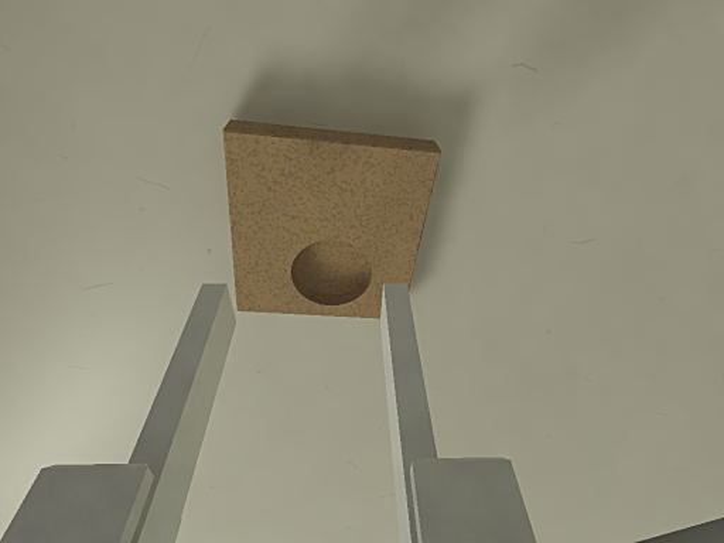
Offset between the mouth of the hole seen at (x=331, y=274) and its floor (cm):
0.6
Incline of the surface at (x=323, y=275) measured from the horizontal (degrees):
0
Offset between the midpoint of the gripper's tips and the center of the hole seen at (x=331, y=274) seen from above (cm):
1.2
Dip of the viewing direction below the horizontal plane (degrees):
55
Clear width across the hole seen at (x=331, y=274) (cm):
2.7
